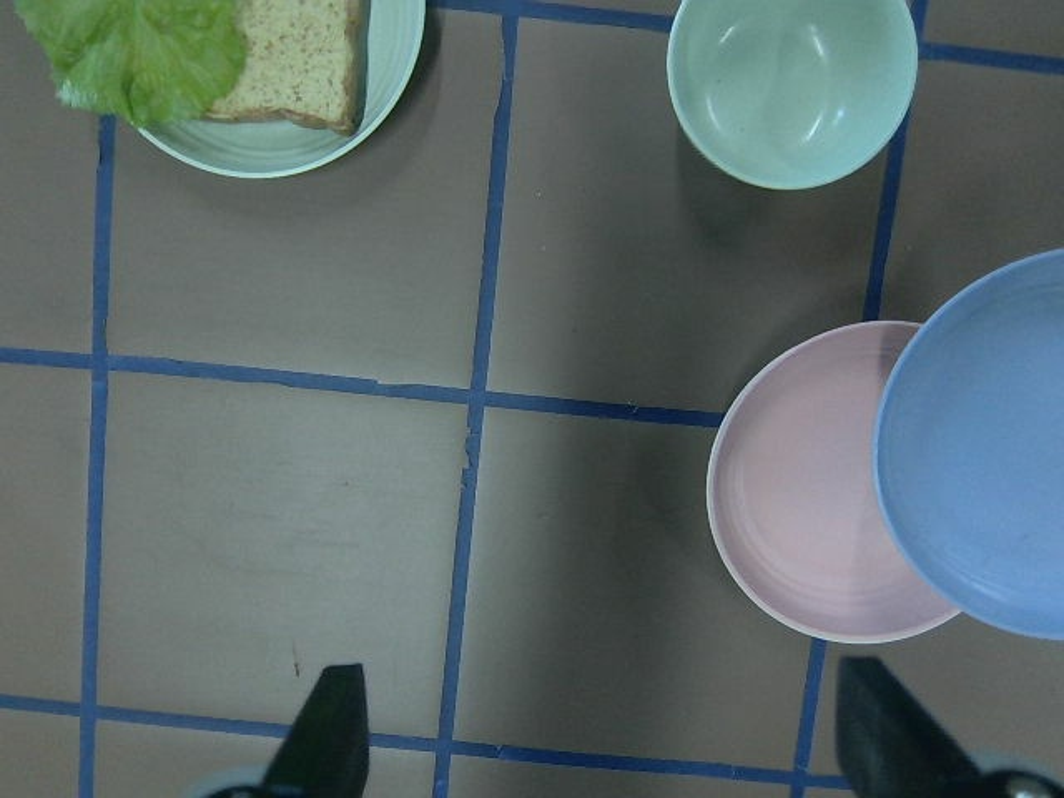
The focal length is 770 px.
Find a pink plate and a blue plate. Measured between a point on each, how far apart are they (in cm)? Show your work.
Pink plate: at (803, 539), depth: about 50.0 cm
Blue plate: at (970, 424), depth: about 46.4 cm
Difference across the image: about 11.6 cm
Depth difference = 50.0 - 46.4 = 3.6 cm
Total distance = sqrt(difference across the image^2 + depth difference^2) = sqrt(11.6^2 + 3.6^2) = 12.1 cm
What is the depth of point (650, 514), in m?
0.505
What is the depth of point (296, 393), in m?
0.495
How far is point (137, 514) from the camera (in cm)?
50.5
